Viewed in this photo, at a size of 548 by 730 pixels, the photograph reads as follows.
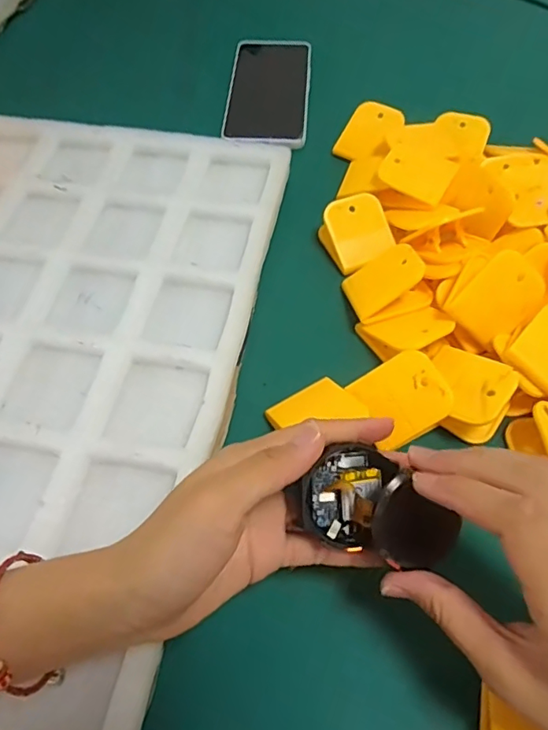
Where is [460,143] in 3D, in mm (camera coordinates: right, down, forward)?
(156, -185, 431)

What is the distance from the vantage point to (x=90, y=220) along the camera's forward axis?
0.396 meters

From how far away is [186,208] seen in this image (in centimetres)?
39.9

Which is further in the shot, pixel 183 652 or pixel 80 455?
pixel 80 455

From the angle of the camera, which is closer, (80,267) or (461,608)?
(461,608)

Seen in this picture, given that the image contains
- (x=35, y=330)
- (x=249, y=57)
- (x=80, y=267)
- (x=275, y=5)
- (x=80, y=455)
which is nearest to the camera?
(x=80, y=455)

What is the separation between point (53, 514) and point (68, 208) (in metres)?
0.241

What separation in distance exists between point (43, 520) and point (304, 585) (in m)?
0.142

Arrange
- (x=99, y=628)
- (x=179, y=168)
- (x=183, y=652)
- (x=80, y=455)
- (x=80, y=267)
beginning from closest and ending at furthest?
(x=99, y=628) < (x=183, y=652) < (x=80, y=455) < (x=80, y=267) < (x=179, y=168)

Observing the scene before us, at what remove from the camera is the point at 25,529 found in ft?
0.884

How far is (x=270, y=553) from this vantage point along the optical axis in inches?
9.76

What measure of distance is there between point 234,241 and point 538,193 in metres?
0.226

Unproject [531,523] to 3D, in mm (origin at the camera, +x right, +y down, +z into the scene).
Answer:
(91, 56, 183)

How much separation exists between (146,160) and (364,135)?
19.2 centimetres

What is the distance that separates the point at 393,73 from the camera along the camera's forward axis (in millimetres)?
591

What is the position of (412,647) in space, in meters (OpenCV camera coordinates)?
(0.069, 0.141, 0.258)

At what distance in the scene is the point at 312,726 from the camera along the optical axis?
25.1cm

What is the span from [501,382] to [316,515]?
0.475 ft

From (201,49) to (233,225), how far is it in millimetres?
316

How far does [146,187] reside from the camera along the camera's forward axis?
0.413 metres

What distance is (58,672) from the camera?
23.3cm

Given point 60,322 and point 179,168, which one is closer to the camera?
point 60,322

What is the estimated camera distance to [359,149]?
0.460 m
